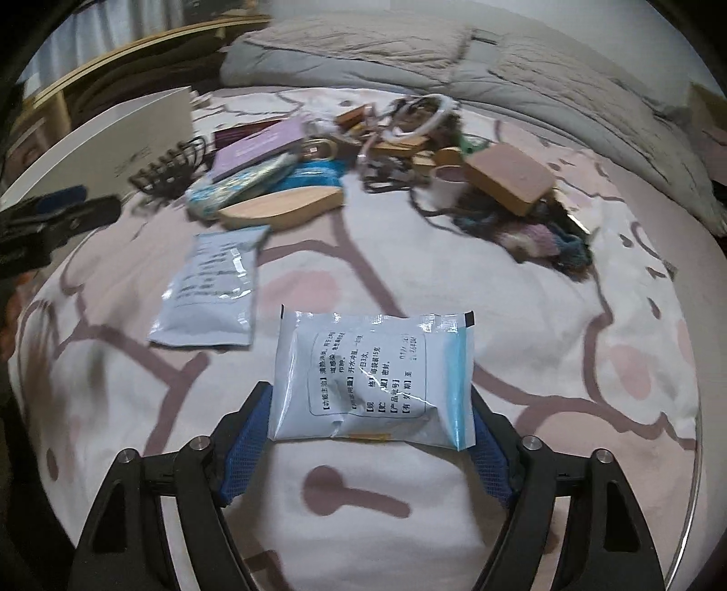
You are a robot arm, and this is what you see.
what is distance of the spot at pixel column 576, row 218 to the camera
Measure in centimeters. 17.0 centimeters.
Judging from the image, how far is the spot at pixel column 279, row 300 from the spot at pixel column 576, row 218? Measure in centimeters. 23.1 centimeters.
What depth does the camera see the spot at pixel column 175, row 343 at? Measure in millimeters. 133 millimeters.
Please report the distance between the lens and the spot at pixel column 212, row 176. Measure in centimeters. 20.8 centimeters.
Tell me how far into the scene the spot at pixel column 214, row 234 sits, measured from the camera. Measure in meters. 0.189 meters.
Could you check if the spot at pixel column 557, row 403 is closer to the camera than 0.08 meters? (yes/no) No.
